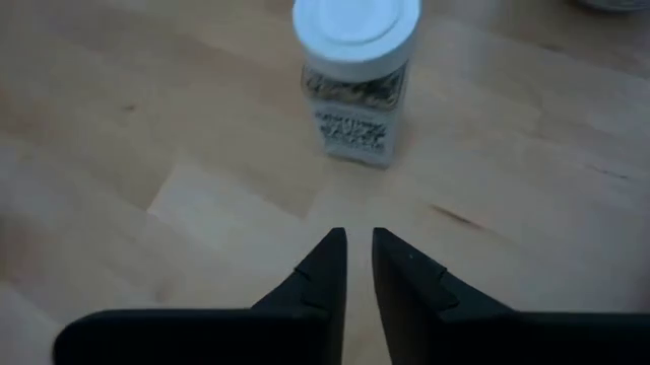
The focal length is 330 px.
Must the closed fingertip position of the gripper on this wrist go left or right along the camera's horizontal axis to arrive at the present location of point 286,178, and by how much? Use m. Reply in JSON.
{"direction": "left", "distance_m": 0.037}

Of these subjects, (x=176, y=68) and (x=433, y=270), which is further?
(x=176, y=68)

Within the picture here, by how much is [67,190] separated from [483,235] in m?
0.28

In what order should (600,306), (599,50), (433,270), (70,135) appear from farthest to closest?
1. (70,135)
2. (599,50)
3. (600,306)
4. (433,270)

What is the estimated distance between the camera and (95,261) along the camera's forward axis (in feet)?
0.71

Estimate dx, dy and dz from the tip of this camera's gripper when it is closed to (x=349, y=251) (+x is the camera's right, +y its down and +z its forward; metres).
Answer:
(0.003, 0.023, 0.090)

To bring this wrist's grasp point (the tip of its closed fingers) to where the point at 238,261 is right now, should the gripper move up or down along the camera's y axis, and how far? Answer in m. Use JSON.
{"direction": "down", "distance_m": 0.030}

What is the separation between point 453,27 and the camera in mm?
233

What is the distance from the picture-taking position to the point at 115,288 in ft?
0.69

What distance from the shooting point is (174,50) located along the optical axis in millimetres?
259

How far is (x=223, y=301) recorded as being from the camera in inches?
7.87

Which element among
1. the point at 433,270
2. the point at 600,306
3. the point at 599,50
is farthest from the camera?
the point at 599,50

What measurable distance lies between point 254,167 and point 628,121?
23.7 cm

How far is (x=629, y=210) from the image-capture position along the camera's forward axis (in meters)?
0.19

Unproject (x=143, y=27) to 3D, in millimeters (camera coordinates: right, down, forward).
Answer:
(-152, -129, 269)

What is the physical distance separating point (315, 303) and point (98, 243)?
0.734 feet

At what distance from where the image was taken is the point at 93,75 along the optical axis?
0.26 metres

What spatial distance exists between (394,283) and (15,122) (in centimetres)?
32.7

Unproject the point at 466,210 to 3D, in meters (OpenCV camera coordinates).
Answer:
(0.084, 0.016, 0.197)

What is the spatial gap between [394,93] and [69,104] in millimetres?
260

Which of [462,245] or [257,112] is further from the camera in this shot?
[257,112]

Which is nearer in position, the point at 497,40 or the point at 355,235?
the point at 355,235

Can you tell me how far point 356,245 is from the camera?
0.654 ft

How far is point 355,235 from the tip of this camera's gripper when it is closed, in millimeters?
93

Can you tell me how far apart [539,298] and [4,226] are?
1.160 feet

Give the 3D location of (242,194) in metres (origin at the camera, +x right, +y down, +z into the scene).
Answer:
(-0.056, 0.007, 0.218)

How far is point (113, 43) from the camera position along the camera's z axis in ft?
0.88
